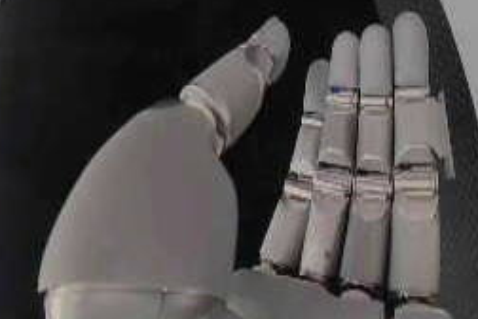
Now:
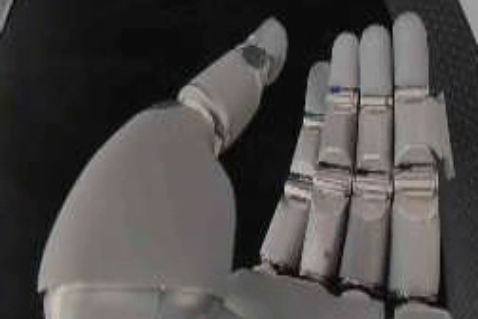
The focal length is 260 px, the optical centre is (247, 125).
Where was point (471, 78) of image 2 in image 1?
[444, 53]
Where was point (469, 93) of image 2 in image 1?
[443, 67]
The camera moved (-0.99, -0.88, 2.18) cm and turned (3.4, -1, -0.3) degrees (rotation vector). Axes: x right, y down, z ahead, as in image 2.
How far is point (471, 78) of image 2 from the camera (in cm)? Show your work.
In image 1: (444, 53)
Lens distortion: too large to triangulate
Estimated depth ≈ 18.9 cm
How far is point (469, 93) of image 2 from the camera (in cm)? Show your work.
In image 1: (443, 67)
Lens distortion: too large to triangulate
Estimated depth ≈ 19.4 cm
